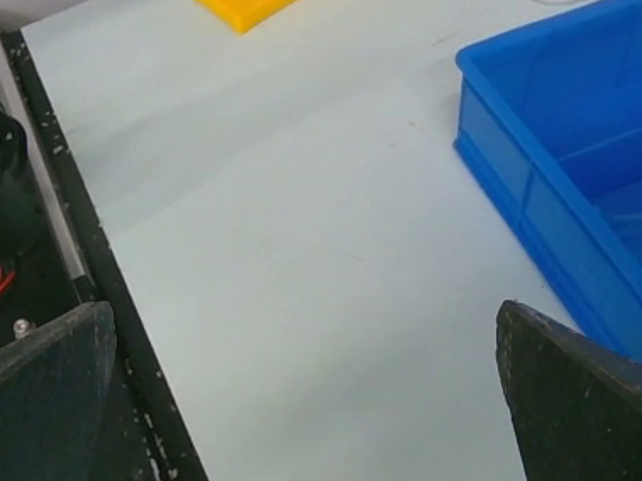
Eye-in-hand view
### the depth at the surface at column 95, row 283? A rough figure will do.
45 cm.

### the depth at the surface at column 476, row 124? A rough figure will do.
44 cm.

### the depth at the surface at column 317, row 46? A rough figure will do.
56 cm.

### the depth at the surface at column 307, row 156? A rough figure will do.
49 cm.

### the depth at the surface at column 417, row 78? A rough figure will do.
53 cm.

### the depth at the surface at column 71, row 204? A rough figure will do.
49 cm.

